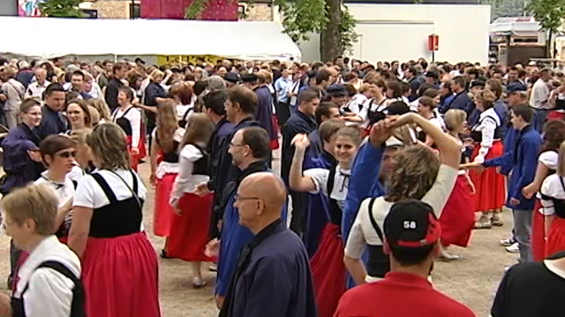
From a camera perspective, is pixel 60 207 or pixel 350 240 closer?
pixel 350 240

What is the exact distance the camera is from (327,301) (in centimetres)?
537

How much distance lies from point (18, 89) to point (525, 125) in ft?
36.3

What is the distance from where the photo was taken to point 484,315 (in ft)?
22.3

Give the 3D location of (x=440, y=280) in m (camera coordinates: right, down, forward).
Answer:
(1.60, 1.24, 7.86)

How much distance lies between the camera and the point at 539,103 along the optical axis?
15.9 metres

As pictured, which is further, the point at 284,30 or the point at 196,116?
the point at 284,30

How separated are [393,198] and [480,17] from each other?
35526mm

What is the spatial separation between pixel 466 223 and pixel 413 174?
370 cm

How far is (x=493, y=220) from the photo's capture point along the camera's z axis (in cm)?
1037

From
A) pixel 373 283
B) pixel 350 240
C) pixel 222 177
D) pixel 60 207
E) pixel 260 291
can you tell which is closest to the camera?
pixel 373 283

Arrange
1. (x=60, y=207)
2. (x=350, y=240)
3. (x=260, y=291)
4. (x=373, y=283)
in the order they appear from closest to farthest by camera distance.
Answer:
1. (x=373, y=283)
2. (x=260, y=291)
3. (x=350, y=240)
4. (x=60, y=207)

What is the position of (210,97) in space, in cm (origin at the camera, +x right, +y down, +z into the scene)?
(-65, -55, 709)

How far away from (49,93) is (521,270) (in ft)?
19.6

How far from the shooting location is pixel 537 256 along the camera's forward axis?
6.63 metres

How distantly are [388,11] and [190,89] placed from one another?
27827 mm

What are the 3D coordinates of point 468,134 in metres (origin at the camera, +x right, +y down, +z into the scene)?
(2.44, -0.31, 10.17)

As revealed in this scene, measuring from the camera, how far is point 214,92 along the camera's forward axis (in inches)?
284

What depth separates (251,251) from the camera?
360cm

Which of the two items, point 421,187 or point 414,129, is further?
point 414,129

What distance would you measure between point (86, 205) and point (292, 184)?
4.77 feet

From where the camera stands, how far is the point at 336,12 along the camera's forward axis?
91.2ft

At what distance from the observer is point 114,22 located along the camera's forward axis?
84.9 feet
